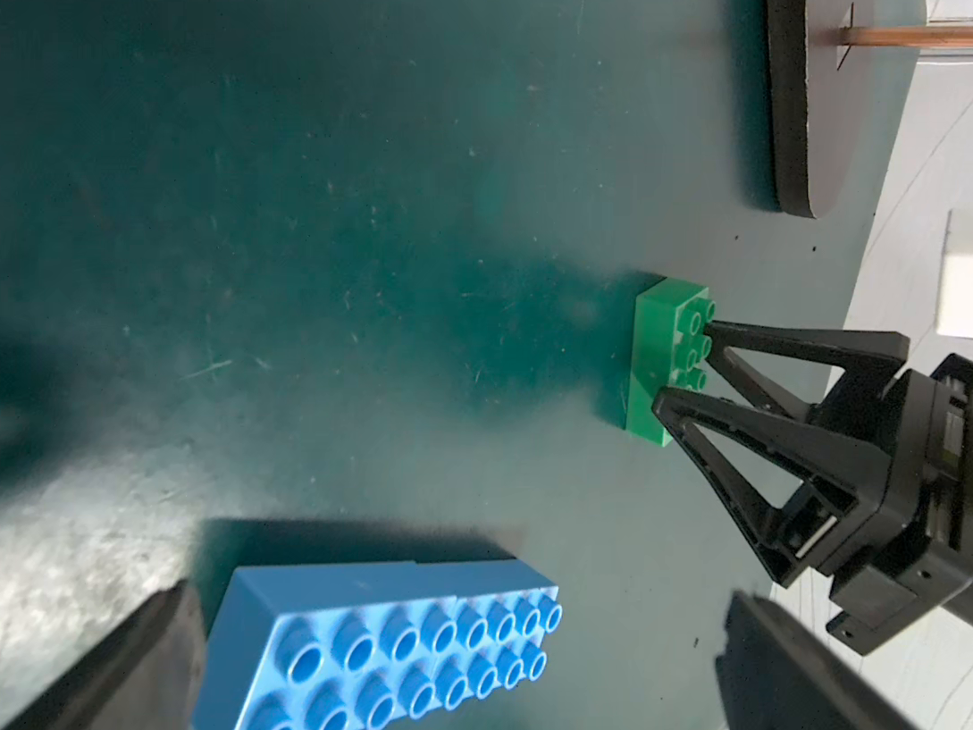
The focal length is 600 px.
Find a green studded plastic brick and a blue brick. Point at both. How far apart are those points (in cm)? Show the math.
Green studded plastic brick: pixel (672, 311), depth ~ 24.4 cm
Blue brick: pixel (344, 650), depth ~ 13.4 cm
Offset in the image plane ~ 13.1 cm
Depth offset = 24.4 - 13.4 = 11.0 cm
Total distance = sqrt(offset in the image plane**2 + depth offset**2) = sqrt(13.1**2 + 11.0**2) = 17.1 cm
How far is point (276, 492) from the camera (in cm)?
13.6
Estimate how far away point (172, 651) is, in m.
0.091
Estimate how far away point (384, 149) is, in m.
0.139
